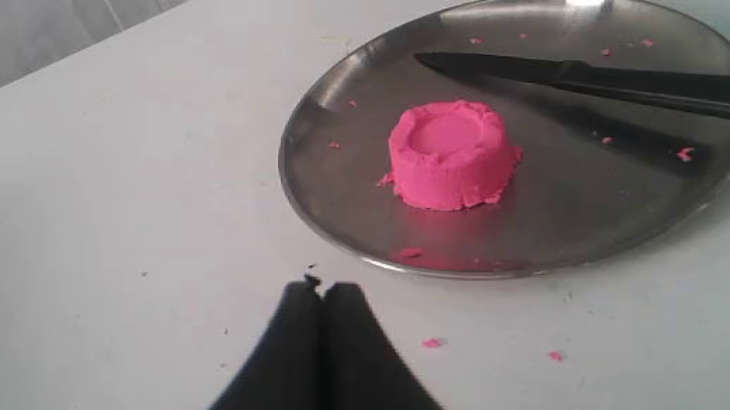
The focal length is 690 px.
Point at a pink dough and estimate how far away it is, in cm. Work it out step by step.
Pixel: (454, 153)
Edges: (389, 144), (516, 168)
Size in pixels = sqrt((516 - 389)^2 + (168 - 144)^2) = 129 px
Physical size: about 6.7 cm
Distance from the camera = focal length * physical size / size in pixels = 690 * 6.7 / 129 = 35.8 cm
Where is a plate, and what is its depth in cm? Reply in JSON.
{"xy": [330, 194], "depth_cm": 39.3}
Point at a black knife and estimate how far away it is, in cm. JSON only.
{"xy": [597, 84], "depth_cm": 36.9}
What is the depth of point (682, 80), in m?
0.339
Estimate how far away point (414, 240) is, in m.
0.346
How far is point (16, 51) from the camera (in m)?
0.810
